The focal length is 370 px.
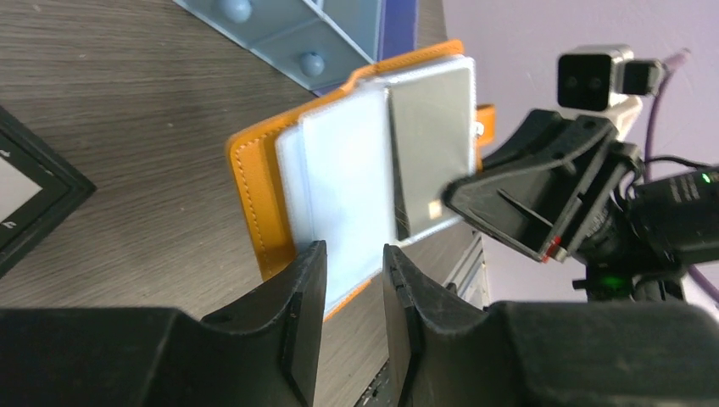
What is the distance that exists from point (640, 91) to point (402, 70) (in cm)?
18.6

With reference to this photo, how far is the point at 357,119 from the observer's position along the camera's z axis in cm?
14.9

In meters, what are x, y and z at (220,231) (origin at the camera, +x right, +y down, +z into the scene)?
(-0.097, 0.019, 0.255)

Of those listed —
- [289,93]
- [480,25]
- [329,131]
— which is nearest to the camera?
[329,131]

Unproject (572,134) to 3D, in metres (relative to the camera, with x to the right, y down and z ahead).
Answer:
(0.138, -0.045, 0.236)

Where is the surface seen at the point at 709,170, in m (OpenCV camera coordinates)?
(0.247, -0.024, 0.257)

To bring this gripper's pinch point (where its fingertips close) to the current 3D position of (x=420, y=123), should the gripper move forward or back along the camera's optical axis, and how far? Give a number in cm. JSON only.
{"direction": "forward", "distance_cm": 2.8}

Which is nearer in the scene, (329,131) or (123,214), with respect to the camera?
(329,131)

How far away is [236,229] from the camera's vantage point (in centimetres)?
26.7

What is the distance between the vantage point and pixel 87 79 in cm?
19.0

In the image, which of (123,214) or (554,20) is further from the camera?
(554,20)

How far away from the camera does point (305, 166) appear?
0.139 m

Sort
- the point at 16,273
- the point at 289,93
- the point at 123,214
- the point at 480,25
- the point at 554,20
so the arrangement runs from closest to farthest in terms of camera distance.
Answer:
the point at 16,273 → the point at 123,214 → the point at 289,93 → the point at 554,20 → the point at 480,25

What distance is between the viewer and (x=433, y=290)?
92mm

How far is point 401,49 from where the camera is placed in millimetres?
378

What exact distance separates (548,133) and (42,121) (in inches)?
11.57

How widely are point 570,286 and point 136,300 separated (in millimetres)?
767

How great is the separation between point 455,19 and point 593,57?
1.612 ft

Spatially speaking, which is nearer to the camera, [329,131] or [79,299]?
[329,131]

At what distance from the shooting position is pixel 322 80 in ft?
1.054

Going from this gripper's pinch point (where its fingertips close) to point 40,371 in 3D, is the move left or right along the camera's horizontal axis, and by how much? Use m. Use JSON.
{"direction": "left", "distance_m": 0.024}

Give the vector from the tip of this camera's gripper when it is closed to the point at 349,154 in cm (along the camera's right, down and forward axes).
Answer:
(-0.1, -3.9, 0.3)

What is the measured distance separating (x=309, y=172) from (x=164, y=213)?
13.0 cm

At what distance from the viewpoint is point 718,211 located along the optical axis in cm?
24.5

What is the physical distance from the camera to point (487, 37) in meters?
0.662

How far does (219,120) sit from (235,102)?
0.022 m

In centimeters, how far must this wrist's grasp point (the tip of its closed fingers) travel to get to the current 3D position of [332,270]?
2.1
